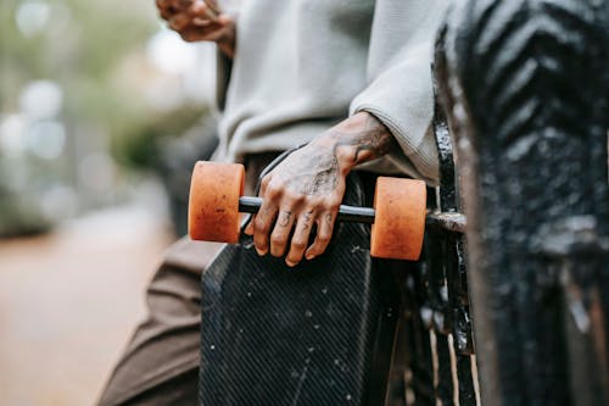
From this vantage point, how far off is the skateboard truck at x=384, y=215 (inches)?
Answer:
42.3
what depth is the brown pants at x=169, y=326 at
Give it in inches.
Answer:
54.1
Are the camera and the black skateboard deck at x=300, y=324 less than 22 inches apart? Write 1 for yes and 0 for no.
Answer:
0
Given 30 inches, is the metal axle at x=342, y=211 nearer the camera than that? Write 1 for yes and 0 for no.
Answer:
0
Tell me the distance between the camera and the orange skateboard wheel at x=398, y=218. Give it in inches.
Answer:
42.4
Judging by depth only, is the surface at x=588, y=105 nearer to the viewer than the surface at x=325, y=12? Write 1 for yes and 0 for no.
Answer:
1
Find the depth of the surface at x=473, y=31. Give it in inches.
Answer:
31.2
